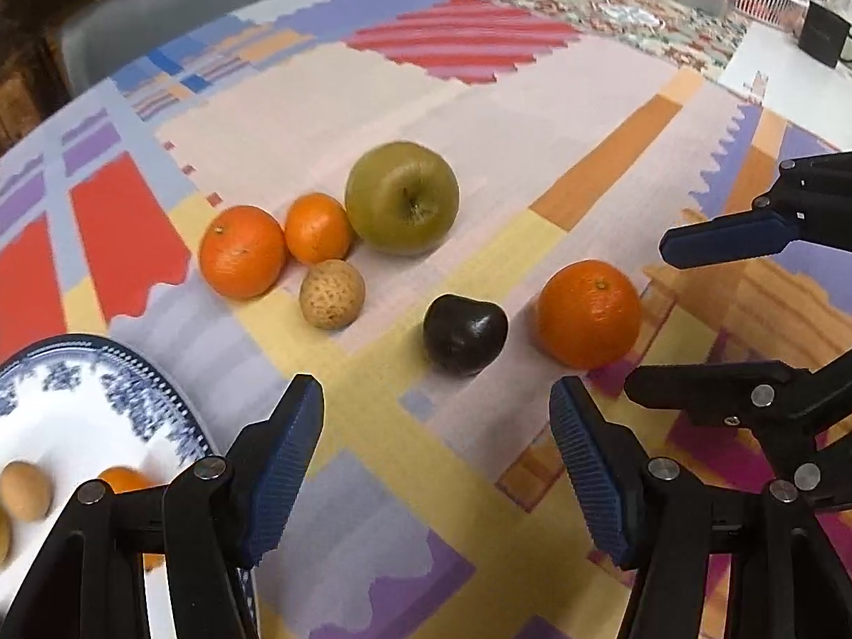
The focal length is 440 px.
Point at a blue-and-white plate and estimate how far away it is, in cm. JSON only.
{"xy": [75, 405], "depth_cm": 14.0}
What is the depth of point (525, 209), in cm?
21.7
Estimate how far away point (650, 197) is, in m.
0.222
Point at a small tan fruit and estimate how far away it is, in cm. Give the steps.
Position in the image: (333, 293)
Edge pixels: (332, 260), (332, 329)
Apparent size = 329 - 260 = 69 px
Physical size ≈ 2.6 cm
Distance from the camera = focal length * physical size / apparent size = 440 * 2.6 / 69 = 16.6 cm
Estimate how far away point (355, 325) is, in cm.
17.6
